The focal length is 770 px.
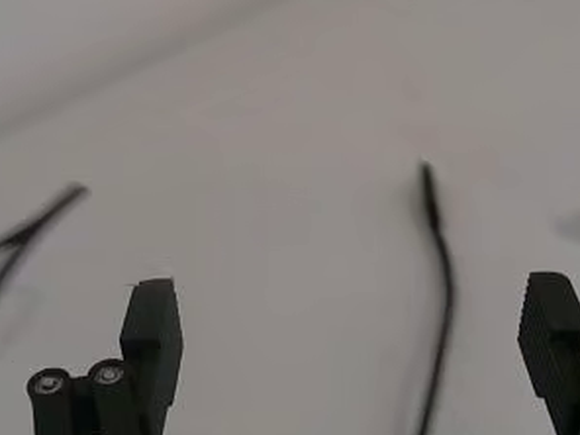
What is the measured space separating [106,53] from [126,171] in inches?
3.66

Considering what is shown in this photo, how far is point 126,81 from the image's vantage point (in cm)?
54.2

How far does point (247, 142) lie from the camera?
495mm

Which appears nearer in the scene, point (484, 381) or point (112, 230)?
point (484, 381)

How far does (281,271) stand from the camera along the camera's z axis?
1.302 feet

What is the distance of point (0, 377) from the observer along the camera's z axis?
1.181ft

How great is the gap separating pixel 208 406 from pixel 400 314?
0.101 metres

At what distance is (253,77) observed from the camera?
0.546m

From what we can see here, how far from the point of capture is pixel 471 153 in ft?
1.537

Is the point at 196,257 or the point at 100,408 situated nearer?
the point at 100,408

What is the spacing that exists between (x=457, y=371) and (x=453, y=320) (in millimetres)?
32

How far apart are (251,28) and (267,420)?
34.8cm

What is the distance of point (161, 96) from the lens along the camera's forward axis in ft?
1.763

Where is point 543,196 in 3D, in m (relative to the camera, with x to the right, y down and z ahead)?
(0.143, -0.011, 0.429)

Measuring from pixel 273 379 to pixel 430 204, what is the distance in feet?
0.492

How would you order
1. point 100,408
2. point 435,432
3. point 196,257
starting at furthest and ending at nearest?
point 196,257 → point 435,432 → point 100,408

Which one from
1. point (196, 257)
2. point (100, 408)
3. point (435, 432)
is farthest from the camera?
point (196, 257)

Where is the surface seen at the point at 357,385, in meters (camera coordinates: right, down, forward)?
(0.029, 0.072, 0.328)

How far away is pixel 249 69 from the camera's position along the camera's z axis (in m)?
0.553

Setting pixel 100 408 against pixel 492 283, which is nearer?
pixel 100 408

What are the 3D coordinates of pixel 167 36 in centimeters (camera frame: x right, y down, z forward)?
(-8.4, -12.5, 54.4)

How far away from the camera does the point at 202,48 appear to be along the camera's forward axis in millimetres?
564

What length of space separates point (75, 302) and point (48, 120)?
6.71 inches
